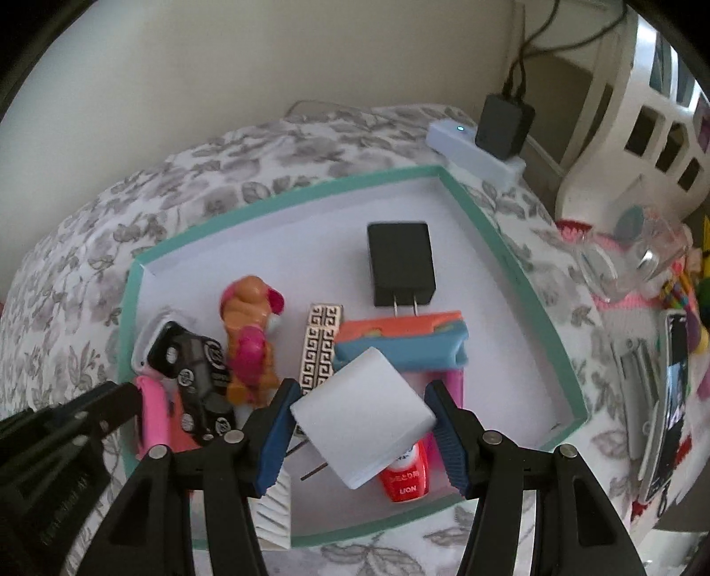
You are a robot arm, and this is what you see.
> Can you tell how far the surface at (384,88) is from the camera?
The range from the camera to the surface at (384,88) is 33.1 cm.
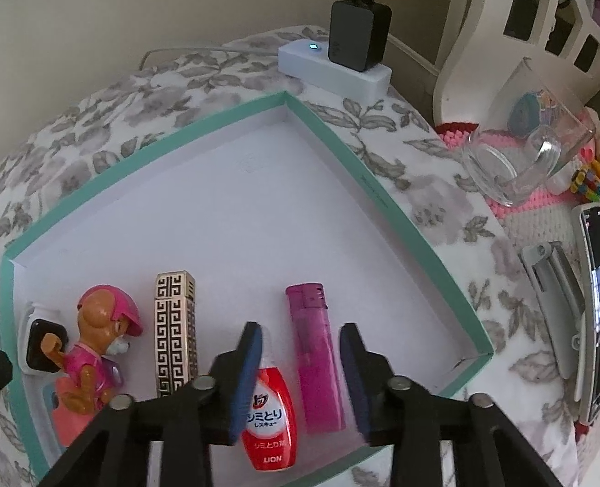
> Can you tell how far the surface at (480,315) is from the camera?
The range from the camera to the surface at (480,315) is 14.9 cm.
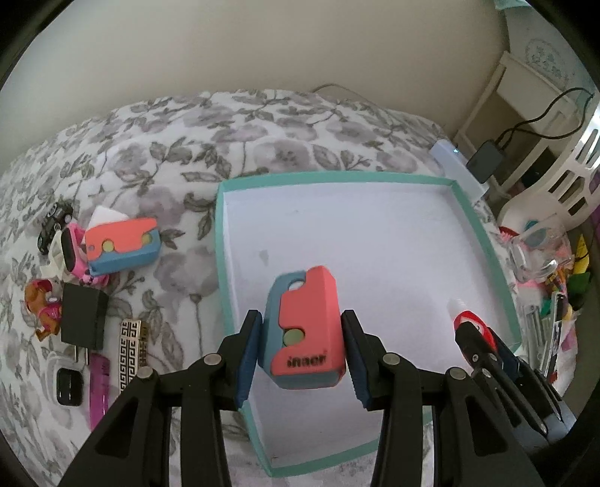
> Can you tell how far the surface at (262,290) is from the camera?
The range from the camera to the surface at (262,290) is 17.8 cm.
